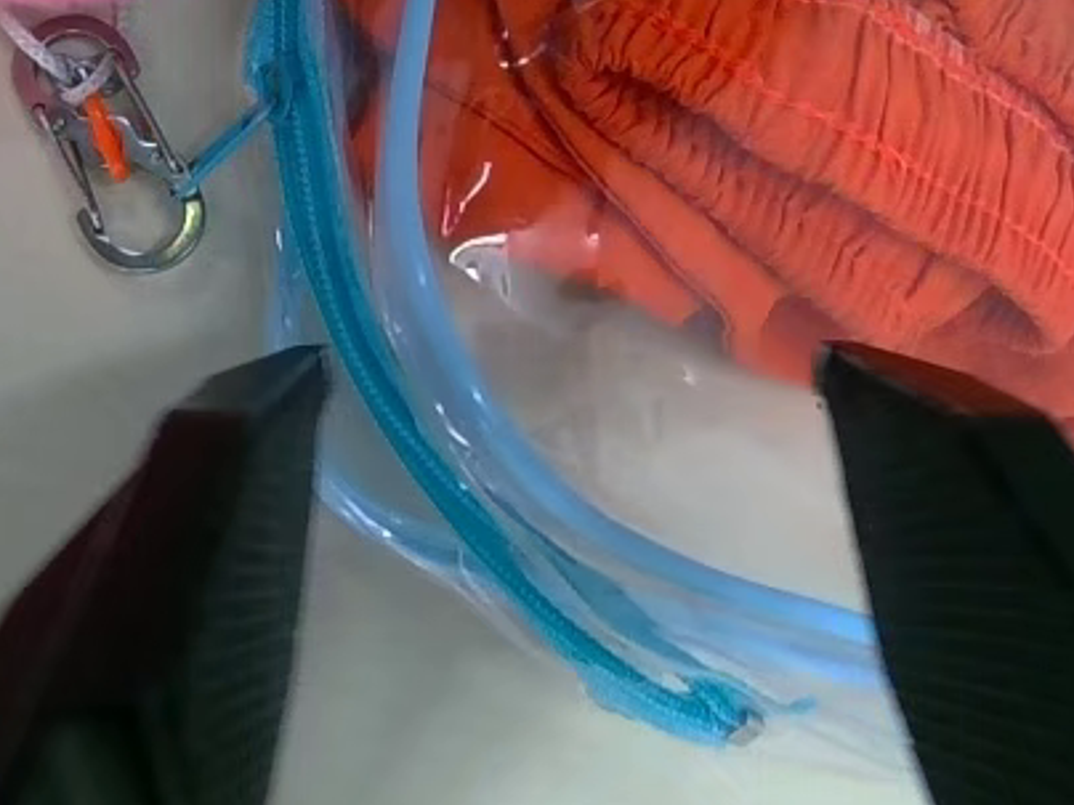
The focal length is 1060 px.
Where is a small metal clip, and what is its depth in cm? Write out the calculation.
Pixel: (105, 142)
Edge pixels: (67, 163), (156, 122)
Span in pixels = sqrt((156 - 67)**2 + (163 - 122)**2) = 98 px
Physical span ~ 1.2 cm
Depth = focal length * physical span / span in pixels = 1060 * 1.2 / 98 = 13.0 cm
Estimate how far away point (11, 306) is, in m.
0.120
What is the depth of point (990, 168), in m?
0.140
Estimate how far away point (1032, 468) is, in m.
0.072
